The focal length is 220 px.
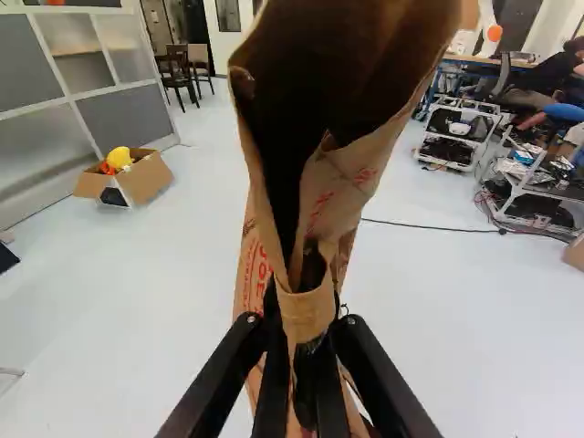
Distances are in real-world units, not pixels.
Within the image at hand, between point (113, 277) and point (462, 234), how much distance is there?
7.207ft

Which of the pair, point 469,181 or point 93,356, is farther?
point 469,181

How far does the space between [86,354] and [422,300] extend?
1556mm

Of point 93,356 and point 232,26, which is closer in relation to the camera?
point 93,356

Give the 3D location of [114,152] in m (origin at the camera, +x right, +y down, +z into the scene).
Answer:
(-1.233, -0.494, 1.439)

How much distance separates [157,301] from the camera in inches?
42.86

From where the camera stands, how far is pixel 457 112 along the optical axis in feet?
6.857

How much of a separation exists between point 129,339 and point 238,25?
760.0cm

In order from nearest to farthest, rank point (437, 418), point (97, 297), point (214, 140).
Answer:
point (437, 418), point (97, 297), point (214, 140)

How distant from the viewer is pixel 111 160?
144.0 centimetres

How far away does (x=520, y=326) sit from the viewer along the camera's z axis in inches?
40.15

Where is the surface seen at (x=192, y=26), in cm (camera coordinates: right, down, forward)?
(-304.0, -567.4, 604.8)

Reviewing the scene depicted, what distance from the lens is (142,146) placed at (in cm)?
224.0

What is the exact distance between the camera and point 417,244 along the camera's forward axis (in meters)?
1.431

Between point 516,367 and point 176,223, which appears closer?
point 516,367

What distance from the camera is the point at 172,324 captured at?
1003 mm

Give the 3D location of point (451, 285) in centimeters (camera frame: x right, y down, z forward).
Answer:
(83.4, 32.0, 119.3)

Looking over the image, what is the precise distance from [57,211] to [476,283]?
290.0 cm

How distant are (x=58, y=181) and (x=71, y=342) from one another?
153.4 centimetres

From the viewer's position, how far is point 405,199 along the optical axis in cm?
184.0

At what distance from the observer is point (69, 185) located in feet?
5.934

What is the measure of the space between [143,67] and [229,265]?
2.081m

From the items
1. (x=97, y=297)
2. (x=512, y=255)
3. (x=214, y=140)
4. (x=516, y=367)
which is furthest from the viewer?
(x=214, y=140)
